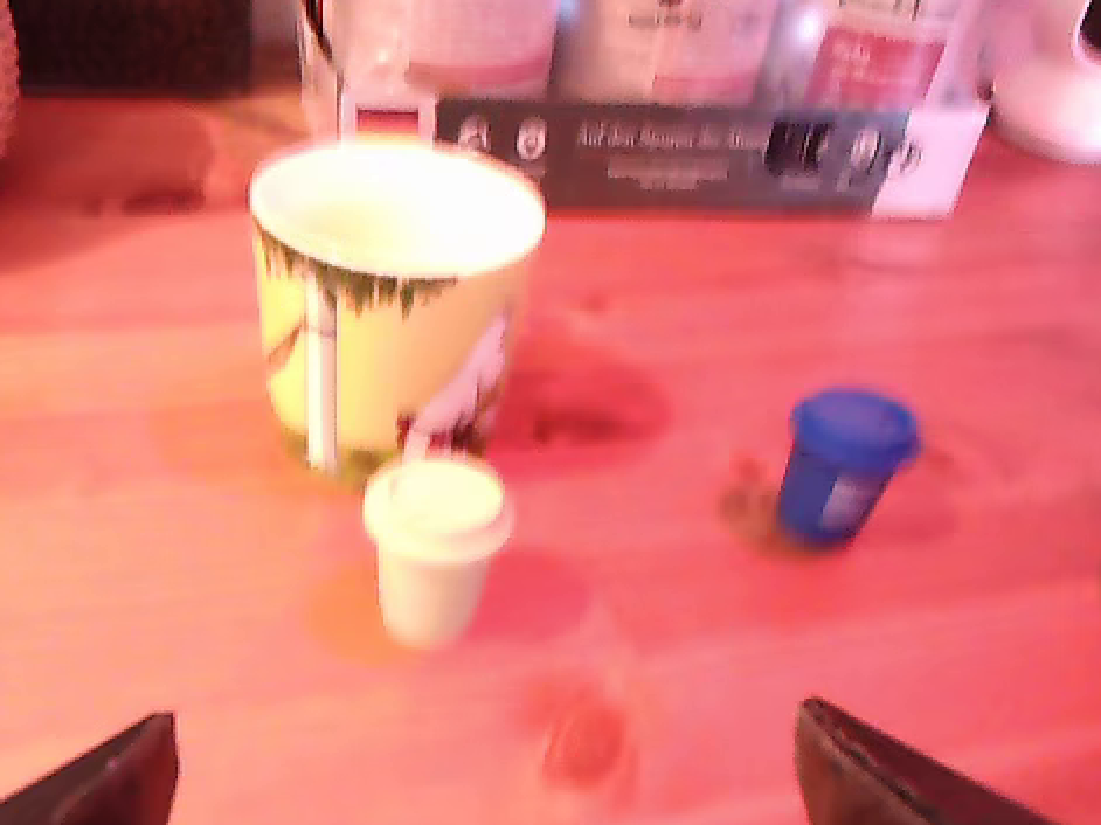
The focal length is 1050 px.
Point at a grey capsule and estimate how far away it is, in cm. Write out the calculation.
Pixel: (435, 548)
Edge pixels: (427, 457), (460, 632)
Span in the image = sqrt((460 - 427)**2 + (632 - 457)**2) = 178 px
Physical span ~ 4.6 cm
Depth = focal length * physical span / span in the image = 1050 * 4.6 / 178 = 27.1 cm
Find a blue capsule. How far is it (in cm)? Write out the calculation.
Pixel: (842, 463)
Edge pixels: (834, 547), (863, 388)
Span in the image = sqrt((863 - 834)**2 + (547 - 388)**2) = 162 px
Physical span ~ 4.8 cm
Depth = focal length * physical span / span in the image = 1050 * 4.8 / 162 = 31.1 cm
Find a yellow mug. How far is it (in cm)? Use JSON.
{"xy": [396, 297], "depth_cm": 27.0}
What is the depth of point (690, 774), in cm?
25.1
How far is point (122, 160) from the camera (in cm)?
49.0
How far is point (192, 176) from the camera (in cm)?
48.4
